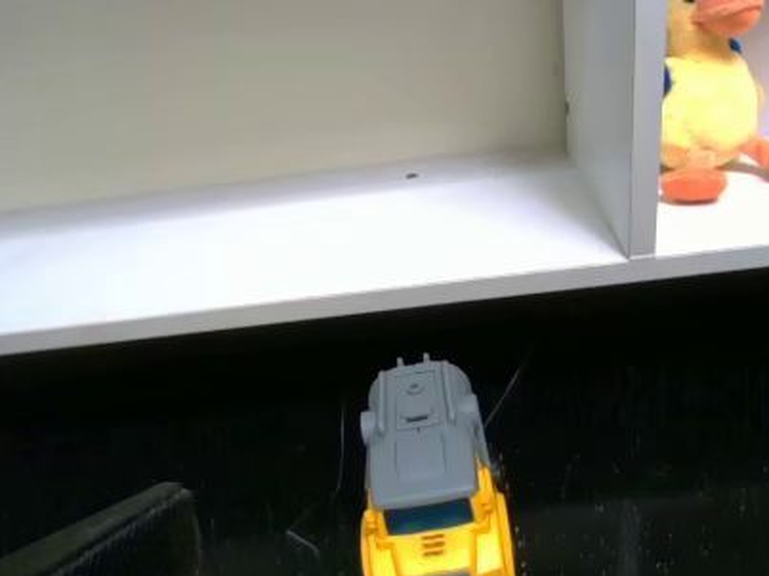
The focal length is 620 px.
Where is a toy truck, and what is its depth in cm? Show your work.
Pixel: (437, 527)
Endpoints: (367, 504), (499, 485)
Span in pixels = √((499 - 367)² + (504 - 485)²) = 133 px
Physical span ≈ 5.1 cm
Distance from the camera = focal length · physical span / span in pixels = 620 · 5.1 / 133 = 23.8 cm
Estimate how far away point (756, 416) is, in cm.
32.6
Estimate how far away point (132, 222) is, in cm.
42.1
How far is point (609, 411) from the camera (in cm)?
34.4
